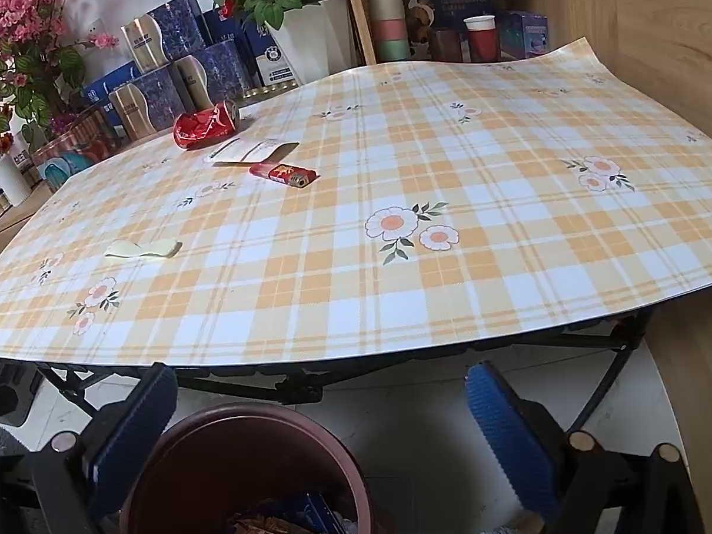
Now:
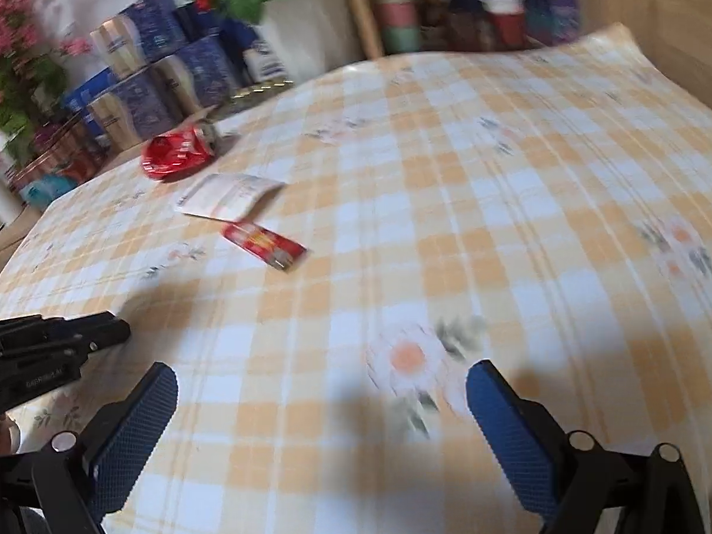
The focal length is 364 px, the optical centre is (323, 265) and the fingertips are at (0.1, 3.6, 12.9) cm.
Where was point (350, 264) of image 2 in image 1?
[350, 181]
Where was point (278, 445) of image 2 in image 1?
[299, 277]
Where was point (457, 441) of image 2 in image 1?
[429, 259]
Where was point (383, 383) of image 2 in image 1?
[375, 236]
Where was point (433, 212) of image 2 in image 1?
[411, 153]
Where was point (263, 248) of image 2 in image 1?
[286, 173]
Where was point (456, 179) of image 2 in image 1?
[428, 136]
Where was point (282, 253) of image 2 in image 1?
[300, 176]
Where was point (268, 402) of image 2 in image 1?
[291, 254]
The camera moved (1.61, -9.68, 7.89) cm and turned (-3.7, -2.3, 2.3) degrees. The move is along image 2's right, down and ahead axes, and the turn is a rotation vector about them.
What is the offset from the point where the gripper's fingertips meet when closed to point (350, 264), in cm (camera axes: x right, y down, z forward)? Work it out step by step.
In image 1: (350, 181)
Lens distortion: small
Corrected for the turn = (350, 181) rotated by (3.7, 2.3, -2.3) degrees = (361, 154)
Parallax in y = 154 - 264 = -110 px
Pixels from centre = 154 - 265 = -111 px
Depth = (focal length * move down - pixels from centre * move ahead) / parallax = (364 * (-9.68) - (-111) * 7.89) / (-110) = (-3523.52 - (-875.79)) / (-110) = -2647.73 / (-110) = 24.1 cm
Right of the camera = (x - centre x) * depth / focal length = (350 - 323) * 24.1 / 364 = 1.8 cm
Down from the camera = (y - centre y) * depth / focal length = (264 - 265) * 24.1 / 364 = -0.1 cm
Offset = (right, down, depth) - fingertips = (1.8, -0.1, 24.1) - (0.1, 3.6, 12.9) = (1.7, -3.7, 11.2) cm
Would the fingertips close on that exact spot? no
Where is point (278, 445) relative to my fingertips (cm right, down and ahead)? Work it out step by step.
In image 1: (299, 277)
Lens distortion: too large to triangulate
Estimated depth ~ 16.3 cm
Right of the camera ~ -2.3 cm
Down from the camera ~ 8.9 cm
Offset = (right, down, depth) - fingertips = (-2.3, 8.9, 16.3) - (0.1, 3.6, 12.9) = (-2.4, 5.3, 3.4) cm
Would the fingertips close on that exact spot? no
